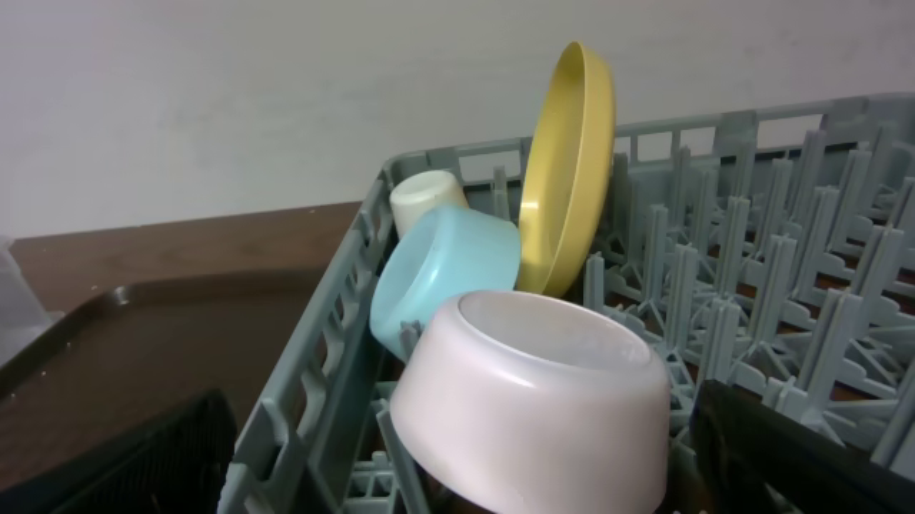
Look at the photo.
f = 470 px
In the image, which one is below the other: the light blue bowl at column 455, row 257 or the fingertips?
In the image, the fingertips are below the light blue bowl at column 455, row 257.
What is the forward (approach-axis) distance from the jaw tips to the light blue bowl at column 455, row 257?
Looks like 6 inches.
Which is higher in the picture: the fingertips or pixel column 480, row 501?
The fingertips are higher in the picture.
